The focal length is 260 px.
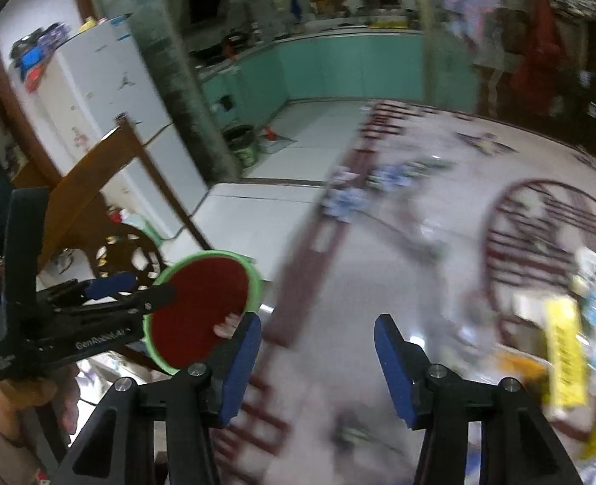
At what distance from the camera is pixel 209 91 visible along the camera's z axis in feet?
5.267

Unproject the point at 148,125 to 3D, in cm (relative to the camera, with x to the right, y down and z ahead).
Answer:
(-87.1, -67.5, 123.1)

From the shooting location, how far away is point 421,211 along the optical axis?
32.0 cm

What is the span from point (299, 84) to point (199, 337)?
2.620 metres

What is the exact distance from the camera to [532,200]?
283 mm

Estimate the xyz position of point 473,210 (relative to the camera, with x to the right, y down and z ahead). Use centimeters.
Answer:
(23.7, -4.5, 30.0)

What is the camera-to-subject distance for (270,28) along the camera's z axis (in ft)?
7.381

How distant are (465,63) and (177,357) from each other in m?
1.296

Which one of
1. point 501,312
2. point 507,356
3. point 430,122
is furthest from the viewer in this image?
point 430,122

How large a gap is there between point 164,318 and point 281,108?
254.1 centimetres

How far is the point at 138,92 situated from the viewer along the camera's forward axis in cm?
109.8

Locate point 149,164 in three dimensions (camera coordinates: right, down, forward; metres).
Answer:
(-0.314, -0.165, 0.475)

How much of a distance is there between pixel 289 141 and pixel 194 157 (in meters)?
0.747

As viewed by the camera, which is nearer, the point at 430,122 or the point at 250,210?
the point at 430,122

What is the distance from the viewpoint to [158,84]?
1.302m

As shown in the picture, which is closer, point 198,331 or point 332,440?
point 332,440

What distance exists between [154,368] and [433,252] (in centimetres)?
63.5

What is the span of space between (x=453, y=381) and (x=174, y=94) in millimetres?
1824

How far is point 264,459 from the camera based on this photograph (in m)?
0.181

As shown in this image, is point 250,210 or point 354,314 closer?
point 354,314

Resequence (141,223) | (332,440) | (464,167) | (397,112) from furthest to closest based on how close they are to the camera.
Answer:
(141,223) → (397,112) → (464,167) → (332,440)

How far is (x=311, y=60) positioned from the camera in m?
2.101

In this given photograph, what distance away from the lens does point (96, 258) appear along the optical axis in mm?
419
